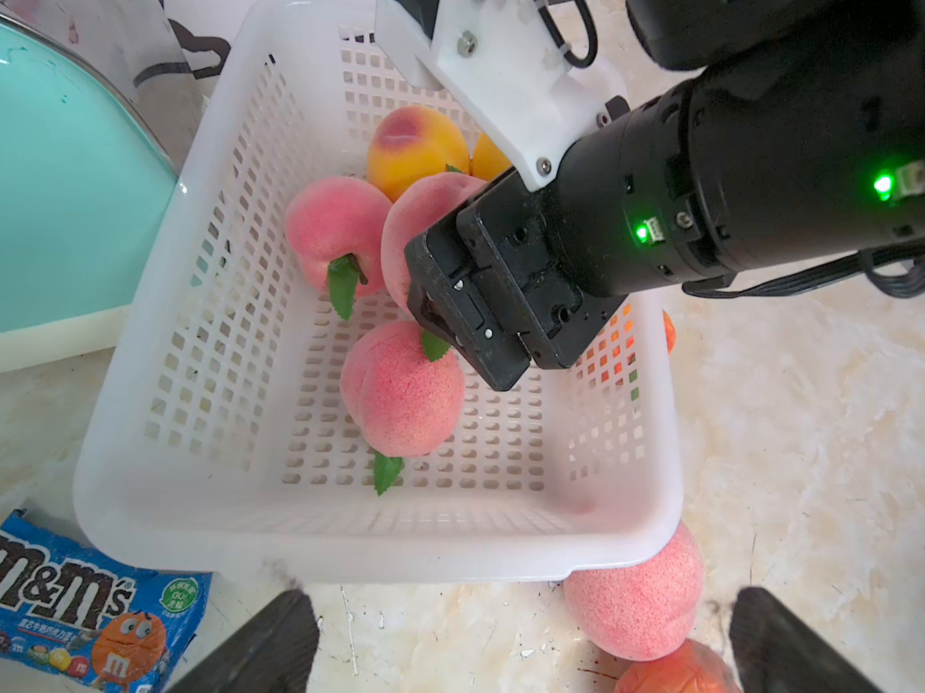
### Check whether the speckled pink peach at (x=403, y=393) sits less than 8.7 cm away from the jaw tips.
Nope.

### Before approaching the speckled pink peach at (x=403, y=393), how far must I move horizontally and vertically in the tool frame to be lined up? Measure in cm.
Left: 6.1 cm, down: 3.5 cm.

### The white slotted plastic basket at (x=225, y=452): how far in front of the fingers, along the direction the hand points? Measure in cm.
Roughly 13.6 cm.

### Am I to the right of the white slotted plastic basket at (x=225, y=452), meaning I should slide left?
Yep.

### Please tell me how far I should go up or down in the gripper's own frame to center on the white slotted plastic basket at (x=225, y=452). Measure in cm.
Down: 6.3 cm.

